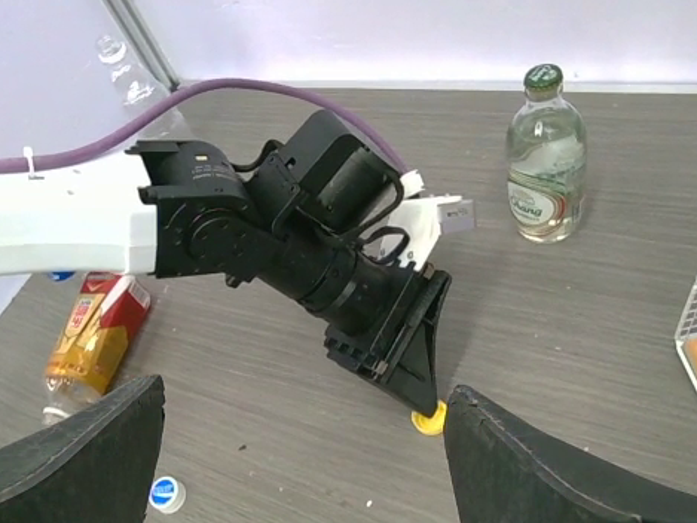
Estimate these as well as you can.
- Which horizontal direction in the image must a gripper holding the bottle seen at (549, 132) go to deliver it to the yellow cap seen at (430, 424), left or right?
- left
- To list the yellow cap seen at (430, 424) ahead of the bottle seen at (549, 132) when naming things across the image from one edge to the other, which edge, left or right, do you begin at?
- left
